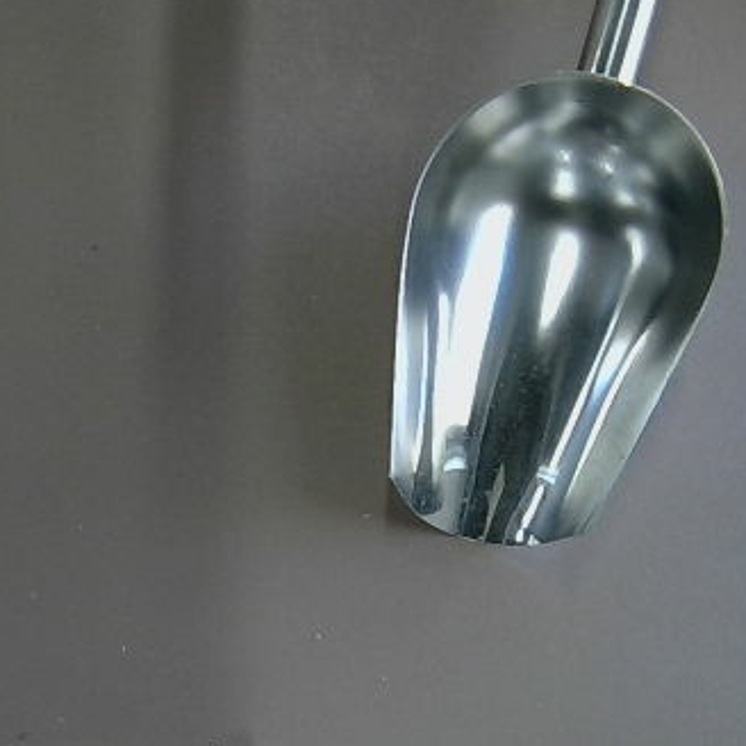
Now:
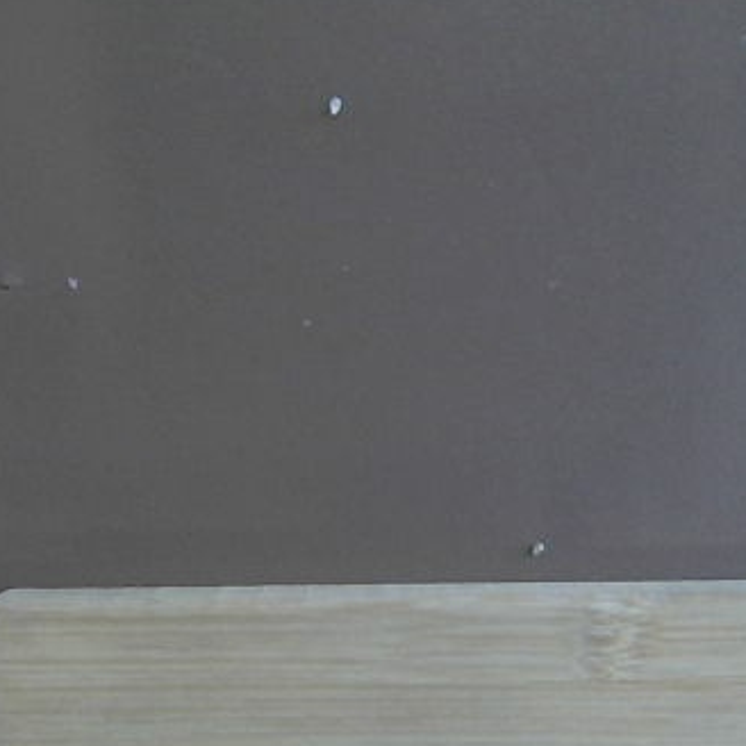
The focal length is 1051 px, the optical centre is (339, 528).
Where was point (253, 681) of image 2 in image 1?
out of view
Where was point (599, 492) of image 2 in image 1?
out of view
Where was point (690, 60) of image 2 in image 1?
out of view
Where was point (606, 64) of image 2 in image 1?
out of view
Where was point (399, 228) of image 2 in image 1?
out of view
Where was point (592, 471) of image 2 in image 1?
out of view
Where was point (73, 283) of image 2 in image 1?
out of view
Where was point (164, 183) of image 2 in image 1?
out of view
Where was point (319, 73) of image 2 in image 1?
out of view
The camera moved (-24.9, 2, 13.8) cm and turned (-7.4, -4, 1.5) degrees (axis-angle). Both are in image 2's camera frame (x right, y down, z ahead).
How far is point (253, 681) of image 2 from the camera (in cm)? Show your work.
In image 1: out of view, so can't triangulate
Depth by eye ≈ 23.6 cm
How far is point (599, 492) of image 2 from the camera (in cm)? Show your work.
In image 1: out of view, so can't triangulate
Depth by eye ≈ 24.2 cm
